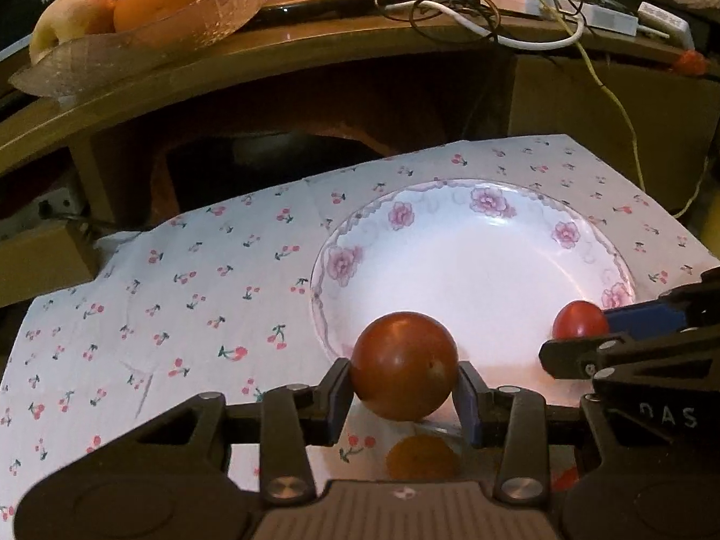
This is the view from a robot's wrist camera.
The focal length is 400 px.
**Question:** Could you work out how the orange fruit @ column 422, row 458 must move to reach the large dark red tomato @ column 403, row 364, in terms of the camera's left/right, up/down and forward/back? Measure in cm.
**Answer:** 0.8 to the left; 4.8 up; 2.9 back

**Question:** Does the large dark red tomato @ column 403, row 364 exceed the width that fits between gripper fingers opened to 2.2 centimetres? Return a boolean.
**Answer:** True

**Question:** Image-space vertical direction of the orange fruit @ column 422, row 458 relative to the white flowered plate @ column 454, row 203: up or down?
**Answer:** down

